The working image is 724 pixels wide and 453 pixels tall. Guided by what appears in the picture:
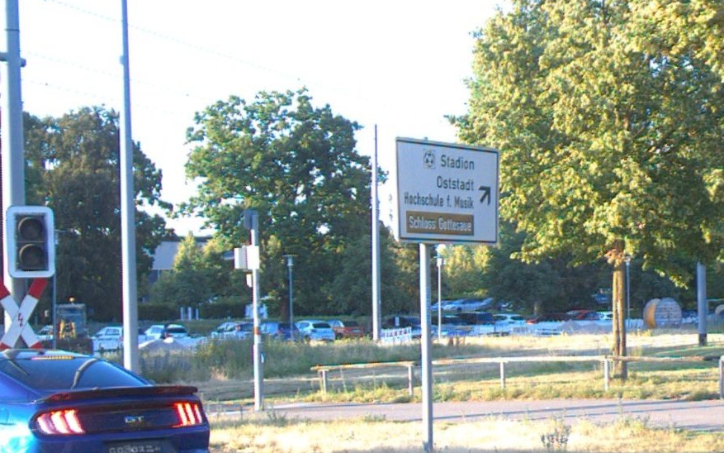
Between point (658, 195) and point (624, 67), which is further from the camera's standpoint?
point (658, 195)

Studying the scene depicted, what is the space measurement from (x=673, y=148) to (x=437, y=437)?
37.3ft

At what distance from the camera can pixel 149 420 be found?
418 inches

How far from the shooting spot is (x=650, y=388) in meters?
22.5

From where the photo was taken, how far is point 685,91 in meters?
23.8

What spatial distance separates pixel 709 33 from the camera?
1316cm

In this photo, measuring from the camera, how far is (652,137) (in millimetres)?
25471

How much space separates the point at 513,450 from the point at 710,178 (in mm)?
10456

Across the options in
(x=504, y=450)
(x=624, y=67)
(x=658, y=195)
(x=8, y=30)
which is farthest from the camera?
(x=658, y=195)

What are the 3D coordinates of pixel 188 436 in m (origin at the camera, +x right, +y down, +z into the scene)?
(-1.36, 1.58, 10.73)

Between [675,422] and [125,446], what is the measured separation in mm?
8277

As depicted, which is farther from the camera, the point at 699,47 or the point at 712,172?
the point at 712,172

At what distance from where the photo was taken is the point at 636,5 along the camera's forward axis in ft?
44.2

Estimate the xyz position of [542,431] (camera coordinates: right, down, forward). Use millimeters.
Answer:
(2288, 2486, 16755)

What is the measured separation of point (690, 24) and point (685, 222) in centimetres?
1151

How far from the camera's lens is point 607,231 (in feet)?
77.0

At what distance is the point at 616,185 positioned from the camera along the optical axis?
23.5 metres

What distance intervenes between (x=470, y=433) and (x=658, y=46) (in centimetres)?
573

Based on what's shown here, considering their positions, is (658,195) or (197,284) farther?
(197,284)

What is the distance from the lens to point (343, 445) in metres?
15.4

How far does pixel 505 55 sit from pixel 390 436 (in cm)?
1130

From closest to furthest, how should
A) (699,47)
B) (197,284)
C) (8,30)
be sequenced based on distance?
1. (699,47)
2. (8,30)
3. (197,284)

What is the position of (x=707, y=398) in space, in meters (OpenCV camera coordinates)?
(5.53, 2.62, 20.88)
